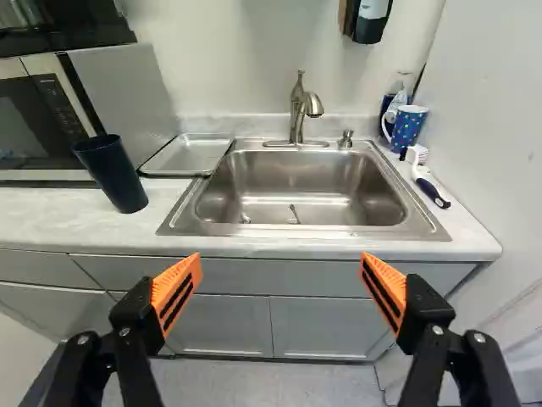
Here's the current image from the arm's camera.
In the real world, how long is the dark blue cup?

17.9 cm.

